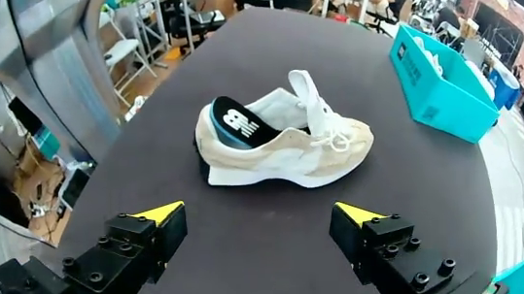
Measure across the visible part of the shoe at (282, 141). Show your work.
True size ≈ 14.4 cm
Endpoints: (266, 95), (298, 185)
Size in pixels = √((298 − 266)² + (185 − 95)²) = 96 px
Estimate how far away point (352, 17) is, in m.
2.393
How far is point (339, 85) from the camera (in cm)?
47.9
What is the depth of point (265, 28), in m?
0.688
